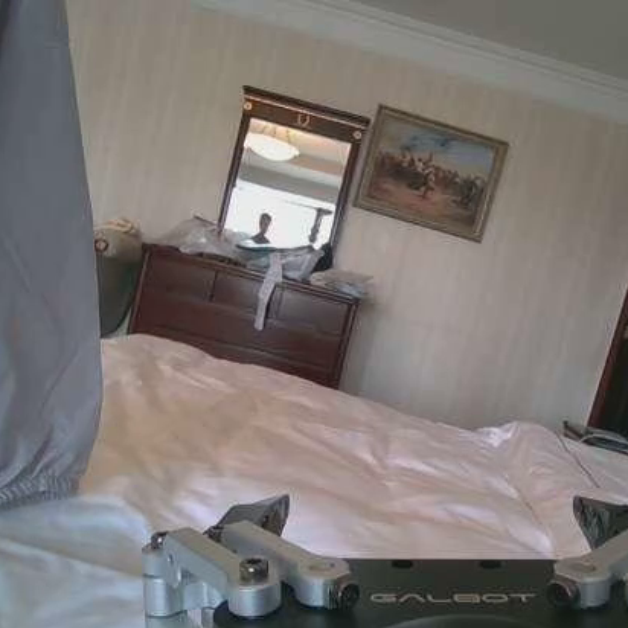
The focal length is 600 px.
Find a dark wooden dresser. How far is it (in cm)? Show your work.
Position in the image: (194, 301)
Endpoints: (139, 287), (346, 343)
Span in pixels = √((346 − 139)² + (343 − 287)²) = 214 px
Real span ≈ 114.1 cm
Depth = focal length × real span / span in pixels = 600 × 114.1 / 214 = 319.9 cm
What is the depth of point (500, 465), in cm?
140.4
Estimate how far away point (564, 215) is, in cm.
368.6
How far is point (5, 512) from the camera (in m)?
0.603
